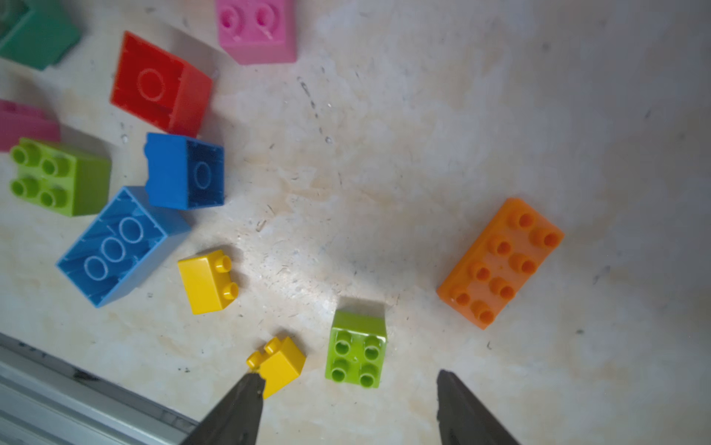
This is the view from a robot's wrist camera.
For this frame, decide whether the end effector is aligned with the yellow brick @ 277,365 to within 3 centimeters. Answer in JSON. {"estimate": false}
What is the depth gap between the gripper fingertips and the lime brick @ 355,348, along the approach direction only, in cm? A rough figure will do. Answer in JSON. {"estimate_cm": 3}
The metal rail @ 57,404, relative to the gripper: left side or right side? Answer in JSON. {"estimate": "left"}
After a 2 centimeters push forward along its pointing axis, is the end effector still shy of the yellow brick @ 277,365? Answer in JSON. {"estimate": true}
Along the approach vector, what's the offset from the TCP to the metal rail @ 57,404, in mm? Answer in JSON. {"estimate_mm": 49}
